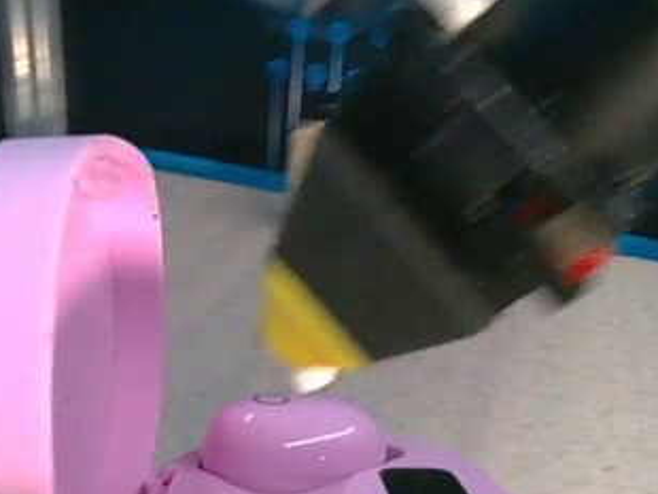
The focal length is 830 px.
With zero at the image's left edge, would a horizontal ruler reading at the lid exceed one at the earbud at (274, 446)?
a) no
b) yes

a

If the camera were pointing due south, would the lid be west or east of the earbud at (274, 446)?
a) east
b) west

a

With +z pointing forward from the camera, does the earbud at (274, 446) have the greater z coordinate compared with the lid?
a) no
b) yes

b

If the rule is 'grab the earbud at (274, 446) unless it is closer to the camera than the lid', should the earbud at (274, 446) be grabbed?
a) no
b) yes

b

